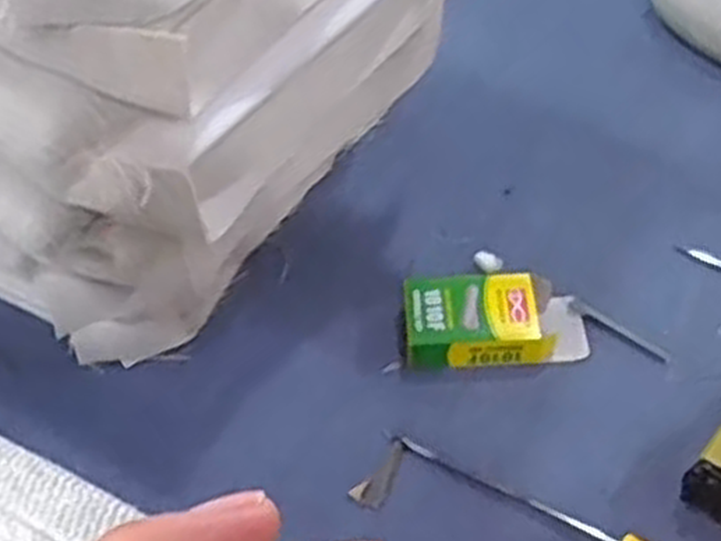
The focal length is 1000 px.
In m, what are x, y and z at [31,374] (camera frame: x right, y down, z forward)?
(-0.260, 0.084, 0.842)

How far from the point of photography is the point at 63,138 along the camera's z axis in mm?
588

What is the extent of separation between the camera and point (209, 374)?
83.4cm

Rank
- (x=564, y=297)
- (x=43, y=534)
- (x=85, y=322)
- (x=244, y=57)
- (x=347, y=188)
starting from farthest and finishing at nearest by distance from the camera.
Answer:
(x=347, y=188) → (x=564, y=297) → (x=85, y=322) → (x=244, y=57) → (x=43, y=534)

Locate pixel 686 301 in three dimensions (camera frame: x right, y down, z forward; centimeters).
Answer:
(29.9, 2.8, 89.5)

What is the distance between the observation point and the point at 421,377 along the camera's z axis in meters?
0.83

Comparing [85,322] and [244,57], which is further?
[85,322]

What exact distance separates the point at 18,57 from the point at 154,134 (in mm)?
82

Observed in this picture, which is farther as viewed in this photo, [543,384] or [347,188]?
[347,188]

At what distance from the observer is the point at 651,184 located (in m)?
0.99

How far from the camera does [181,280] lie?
26.55 inches

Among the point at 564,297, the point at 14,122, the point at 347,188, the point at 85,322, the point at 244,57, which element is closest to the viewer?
the point at 14,122

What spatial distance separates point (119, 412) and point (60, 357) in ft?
0.24

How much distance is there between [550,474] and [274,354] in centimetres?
25.1

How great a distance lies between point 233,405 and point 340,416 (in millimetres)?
85

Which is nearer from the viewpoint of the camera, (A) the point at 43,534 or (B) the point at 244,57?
(A) the point at 43,534

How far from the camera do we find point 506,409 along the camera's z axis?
806 mm

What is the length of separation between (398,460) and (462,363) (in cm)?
10.8

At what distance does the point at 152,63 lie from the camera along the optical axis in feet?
1.92

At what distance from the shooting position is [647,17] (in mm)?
1186

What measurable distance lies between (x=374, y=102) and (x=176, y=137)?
227mm

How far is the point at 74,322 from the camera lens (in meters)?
0.79

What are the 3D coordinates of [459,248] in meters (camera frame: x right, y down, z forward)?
(0.095, -0.021, 0.958)
